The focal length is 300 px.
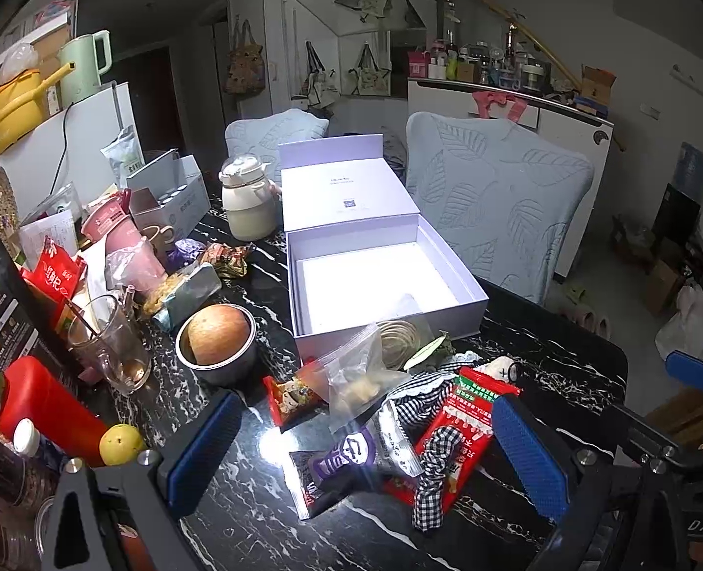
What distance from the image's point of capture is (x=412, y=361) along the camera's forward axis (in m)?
0.283

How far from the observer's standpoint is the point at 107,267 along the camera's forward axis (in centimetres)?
33.2

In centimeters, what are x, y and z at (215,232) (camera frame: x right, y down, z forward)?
(-30.2, -12.0, 61.4)

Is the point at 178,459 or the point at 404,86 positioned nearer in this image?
the point at 178,459

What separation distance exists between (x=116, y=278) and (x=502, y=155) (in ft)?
2.478

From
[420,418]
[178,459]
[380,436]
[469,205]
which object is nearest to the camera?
[178,459]

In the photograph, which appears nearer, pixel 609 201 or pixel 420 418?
pixel 420 418

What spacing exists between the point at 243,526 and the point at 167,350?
263mm

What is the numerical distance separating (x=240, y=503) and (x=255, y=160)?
0.520m

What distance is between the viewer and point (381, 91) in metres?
2.235

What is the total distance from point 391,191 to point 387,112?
1894 millimetres

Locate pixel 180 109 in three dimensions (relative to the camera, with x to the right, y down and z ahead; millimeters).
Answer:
(-2087, -2172, 2785)

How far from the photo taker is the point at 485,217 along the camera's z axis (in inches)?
24.36

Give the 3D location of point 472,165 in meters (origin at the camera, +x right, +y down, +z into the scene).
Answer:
(0.273, -0.280, 0.614)

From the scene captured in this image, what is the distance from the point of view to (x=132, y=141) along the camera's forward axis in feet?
1.768

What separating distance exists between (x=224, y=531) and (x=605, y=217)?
2.804m

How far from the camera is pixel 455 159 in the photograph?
63.0 centimetres

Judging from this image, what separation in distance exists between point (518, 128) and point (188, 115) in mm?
3698

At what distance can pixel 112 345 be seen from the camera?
0.291 metres

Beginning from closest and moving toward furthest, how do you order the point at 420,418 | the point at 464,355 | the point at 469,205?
the point at 420,418
the point at 464,355
the point at 469,205

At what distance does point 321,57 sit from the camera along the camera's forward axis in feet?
5.785

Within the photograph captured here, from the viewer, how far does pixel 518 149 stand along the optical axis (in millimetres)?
556

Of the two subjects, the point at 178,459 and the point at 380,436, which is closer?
the point at 178,459
